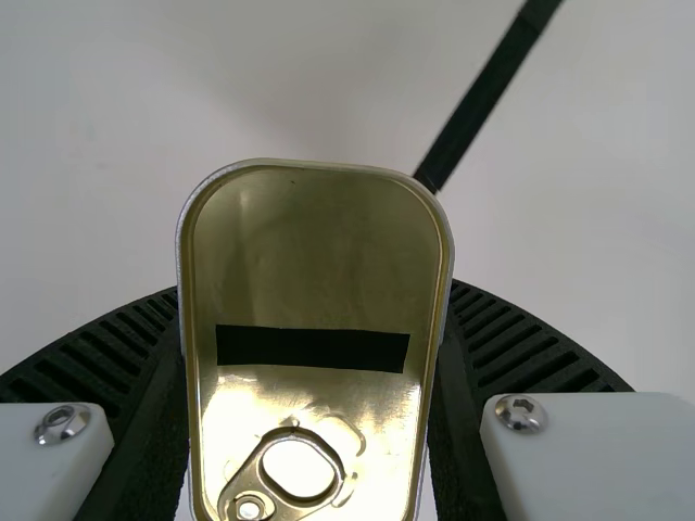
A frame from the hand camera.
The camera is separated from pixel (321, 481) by 0.097 meters.
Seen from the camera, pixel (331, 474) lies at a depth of 0.097 meters.
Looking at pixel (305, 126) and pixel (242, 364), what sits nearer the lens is pixel (242, 364).
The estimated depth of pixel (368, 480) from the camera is 0.098 meters.
